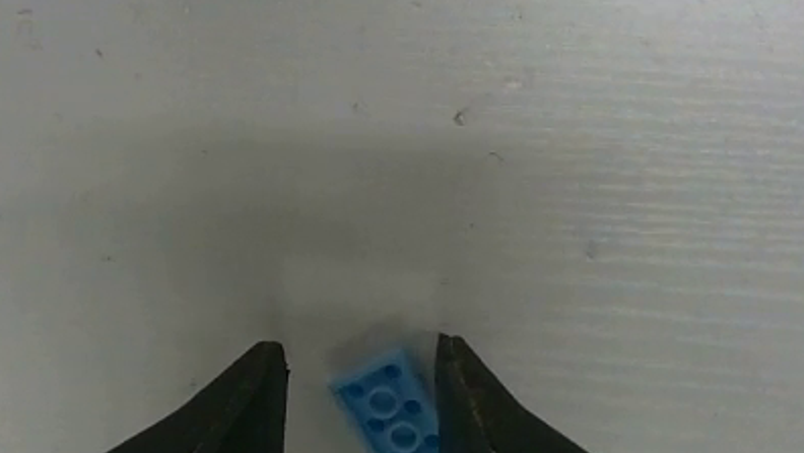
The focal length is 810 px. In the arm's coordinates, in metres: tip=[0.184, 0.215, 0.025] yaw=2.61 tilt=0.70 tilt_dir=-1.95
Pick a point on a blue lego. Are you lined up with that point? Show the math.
Blue lego: at (386, 399)
Spot straight below the gripper: (363, 349)
Gap right in the picture ~ 0.004 m
Gap up in the picture ~ -0.009 m
Picture right, in the arm's axes = (cos(yaw), sin(yaw)) = (cos(2.61), sin(2.61)) = (-0.862, 0.507)
Picture up, in the arm's axes = (-sin(yaw), cos(yaw)) = (-0.507, -0.862)
Move = gap right * picture right + gap up * picture up = 0.004 * (-0.862, 0.507) + (-0.009) * (-0.507, -0.862) = (0.001, 0.010) m
Target = tip + move = (0.184, 0.215) + (0.001, 0.010) = (0.185, 0.225) m
Distance to move = sqrt(0.001**2 + 0.010**2) = 0.010 m
Lined up (within 0.02 m)? 0.010 < 0.02, so yes
